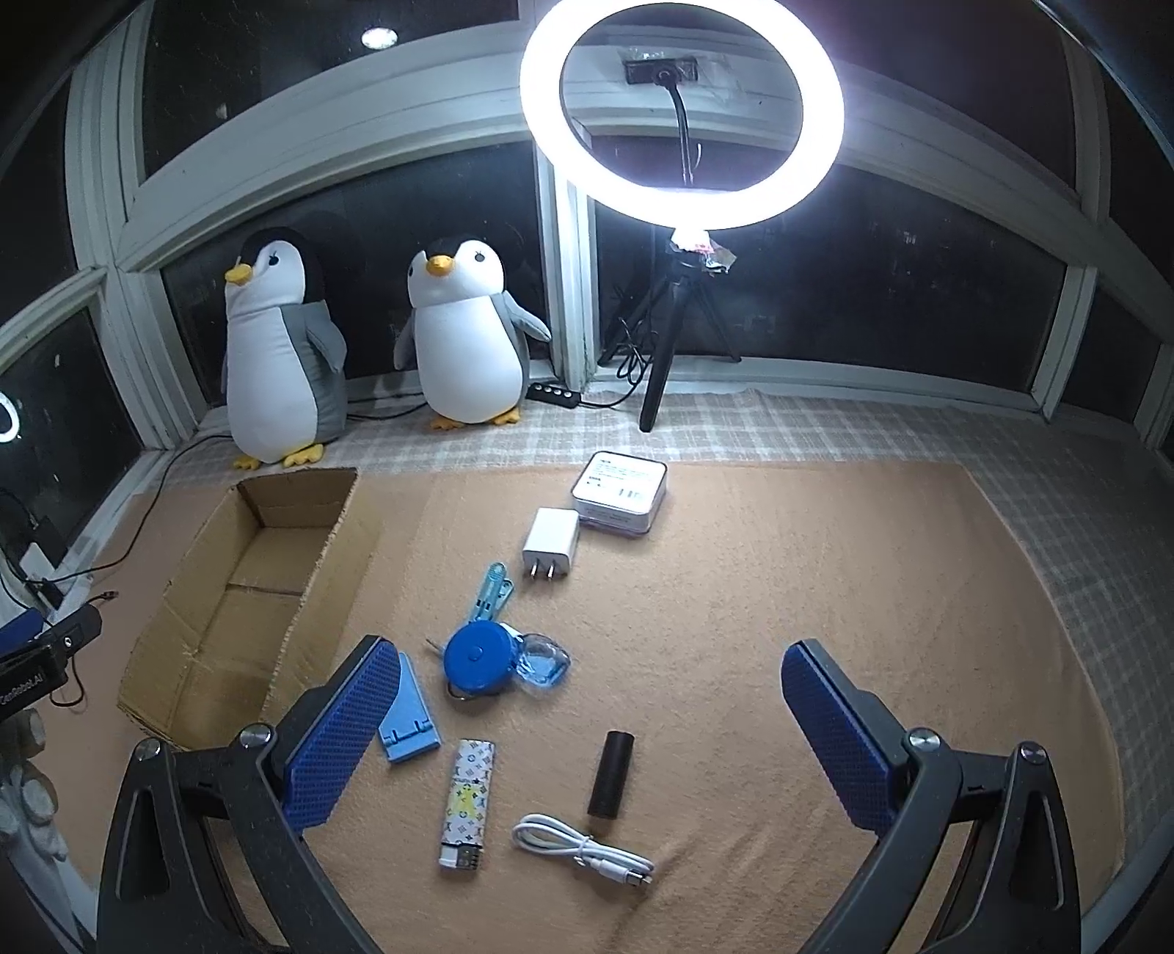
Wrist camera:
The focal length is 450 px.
In OpenGL-style texture coordinates with v = 0 at the bottom of the image, which has the smaller v, the blue round tape measure or the patterned lighter?
Answer:
the patterned lighter
Between saying the blue phone stand seen at (408, 716) is on the photo's right and saying it is on the photo's left, which is accurate, the first or the second?
Answer:
the second
Subtracting the camera distance of the patterned lighter from that of the white charger plug, is the result positive or negative?
Answer:
positive
Which of the white charger plug or the black cylinder seen at (611, 775) has the larger y coordinate if y increases downward in the image?
Answer:
the black cylinder
